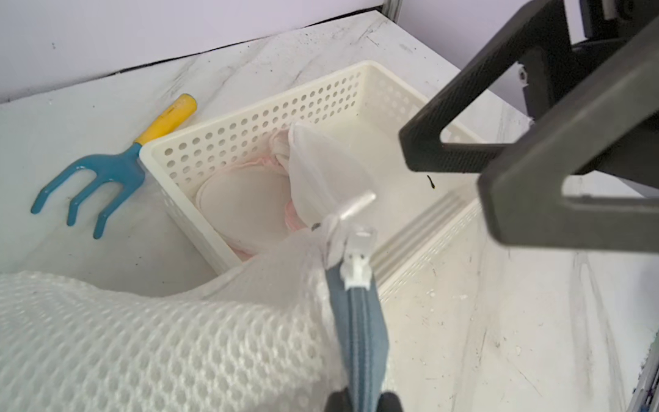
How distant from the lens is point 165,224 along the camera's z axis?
1.500 ft

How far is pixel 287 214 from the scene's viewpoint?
0.484 meters

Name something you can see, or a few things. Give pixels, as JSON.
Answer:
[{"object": "bag", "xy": [79, 380]}]

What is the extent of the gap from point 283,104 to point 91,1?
0.263 metres

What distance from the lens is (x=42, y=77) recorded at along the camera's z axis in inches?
21.41

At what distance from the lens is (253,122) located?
1.590 feet

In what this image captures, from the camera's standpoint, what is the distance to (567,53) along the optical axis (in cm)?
14.5

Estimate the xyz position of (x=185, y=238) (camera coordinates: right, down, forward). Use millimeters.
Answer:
(-147, 30, 450)

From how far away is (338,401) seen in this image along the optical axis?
90 mm

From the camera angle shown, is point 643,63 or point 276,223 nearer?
point 643,63

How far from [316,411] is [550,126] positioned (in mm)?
79

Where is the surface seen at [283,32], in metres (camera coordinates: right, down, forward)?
(-0.081, -0.298, 0.748)

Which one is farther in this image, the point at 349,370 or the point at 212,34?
the point at 212,34

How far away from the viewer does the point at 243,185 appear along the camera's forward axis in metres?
0.502

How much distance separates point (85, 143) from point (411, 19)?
2.261ft

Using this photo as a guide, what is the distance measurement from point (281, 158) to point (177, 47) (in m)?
0.255

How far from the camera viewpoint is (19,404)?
0.114 meters
